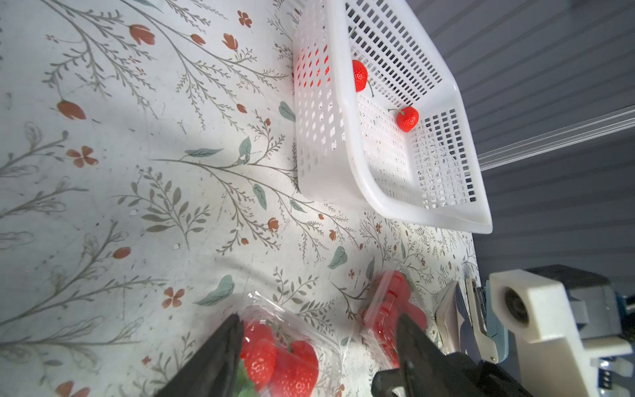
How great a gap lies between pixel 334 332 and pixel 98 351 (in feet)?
0.583

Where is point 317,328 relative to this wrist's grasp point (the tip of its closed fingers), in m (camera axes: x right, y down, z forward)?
(0.001, 0.064, 0.115)

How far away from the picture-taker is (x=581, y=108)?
0.535 metres

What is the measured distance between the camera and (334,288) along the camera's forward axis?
23.6cm

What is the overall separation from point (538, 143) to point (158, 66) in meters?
0.887

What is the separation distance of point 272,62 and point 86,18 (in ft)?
0.482

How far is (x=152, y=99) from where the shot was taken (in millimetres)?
157

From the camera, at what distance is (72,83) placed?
0.428ft

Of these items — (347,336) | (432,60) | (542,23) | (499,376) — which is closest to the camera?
(499,376)

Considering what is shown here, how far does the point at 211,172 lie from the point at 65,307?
0.341ft

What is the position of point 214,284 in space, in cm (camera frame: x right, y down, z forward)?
(-7.3, 5.7, 15.8)

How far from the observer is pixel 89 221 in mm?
123

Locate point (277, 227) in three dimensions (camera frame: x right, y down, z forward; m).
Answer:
(-0.036, 0.025, 0.205)

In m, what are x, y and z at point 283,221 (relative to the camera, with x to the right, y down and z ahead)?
(-0.031, 0.020, 0.210)

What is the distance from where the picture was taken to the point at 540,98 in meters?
0.519

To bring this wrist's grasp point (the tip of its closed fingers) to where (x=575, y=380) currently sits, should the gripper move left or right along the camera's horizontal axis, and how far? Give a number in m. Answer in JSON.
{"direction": "right", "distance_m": 0.127}

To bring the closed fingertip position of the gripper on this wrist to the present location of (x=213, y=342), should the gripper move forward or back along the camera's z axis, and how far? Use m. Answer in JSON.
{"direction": "back", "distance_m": 0.020}

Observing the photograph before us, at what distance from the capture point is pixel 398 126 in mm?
422

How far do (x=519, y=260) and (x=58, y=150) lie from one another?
0.866m

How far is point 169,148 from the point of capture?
0.518ft

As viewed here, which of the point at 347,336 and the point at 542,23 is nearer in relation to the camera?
the point at 347,336

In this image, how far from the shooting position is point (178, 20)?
7.21 inches

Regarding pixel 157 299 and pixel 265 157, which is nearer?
pixel 157 299

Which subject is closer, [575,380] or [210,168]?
[575,380]

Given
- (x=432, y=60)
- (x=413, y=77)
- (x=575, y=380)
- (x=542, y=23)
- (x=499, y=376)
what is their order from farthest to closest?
(x=542, y=23) > (x=413, y=77) > (x=432, y=60) > (x=499, y=376) > (x=575, y=380)

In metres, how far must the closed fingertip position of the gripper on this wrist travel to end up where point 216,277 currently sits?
0.097

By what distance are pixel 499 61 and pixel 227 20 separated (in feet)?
1.712
